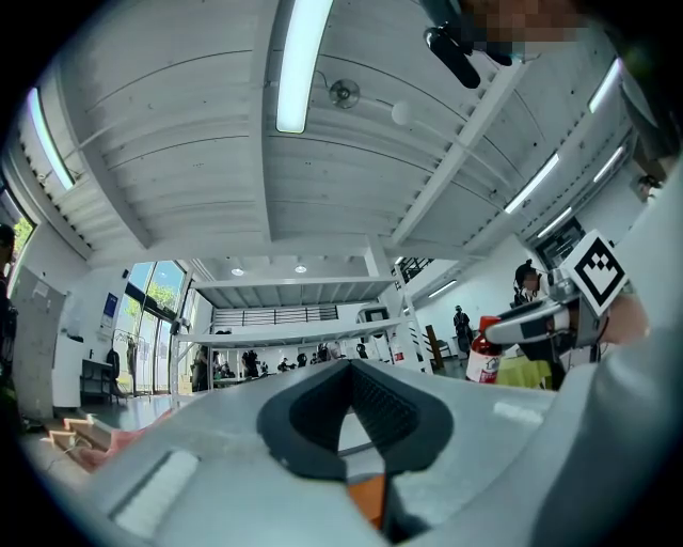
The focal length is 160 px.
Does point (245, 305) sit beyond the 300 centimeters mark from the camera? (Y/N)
N

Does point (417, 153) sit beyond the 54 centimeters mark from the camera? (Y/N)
Y

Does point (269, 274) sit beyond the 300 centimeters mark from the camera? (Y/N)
Y

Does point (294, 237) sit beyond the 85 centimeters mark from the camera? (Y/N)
Y

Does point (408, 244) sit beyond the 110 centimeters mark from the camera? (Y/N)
Y

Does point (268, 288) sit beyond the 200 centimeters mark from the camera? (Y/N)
N

